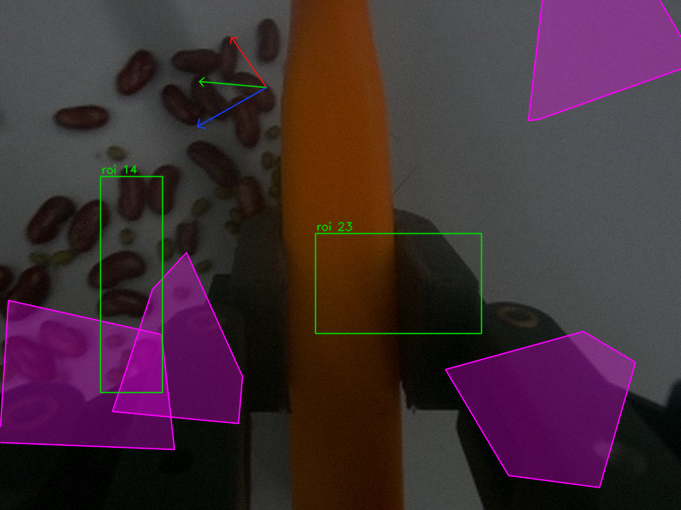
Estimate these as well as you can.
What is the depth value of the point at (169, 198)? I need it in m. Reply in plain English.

It's roughly 0.137 m from the lens.

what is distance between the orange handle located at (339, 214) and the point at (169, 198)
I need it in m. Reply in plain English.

Roughly 0.080 m in a straight line.

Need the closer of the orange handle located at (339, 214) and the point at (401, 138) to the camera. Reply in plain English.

The orange handle located at (339, 214), it seems.

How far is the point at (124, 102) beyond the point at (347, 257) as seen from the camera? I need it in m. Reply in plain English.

Around 0.060 m deeper.

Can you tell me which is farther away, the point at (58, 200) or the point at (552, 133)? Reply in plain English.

I'd go with the point at (552, 133).

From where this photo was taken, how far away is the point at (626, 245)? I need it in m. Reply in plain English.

Somewhere near 0.205 m.

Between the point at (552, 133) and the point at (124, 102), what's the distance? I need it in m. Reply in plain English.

About 0.165 m apart.

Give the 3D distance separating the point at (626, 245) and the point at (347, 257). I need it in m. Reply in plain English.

Around 0.174 m, point to point.

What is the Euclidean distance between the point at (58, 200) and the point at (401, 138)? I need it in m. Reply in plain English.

It comes to 0.116 m.

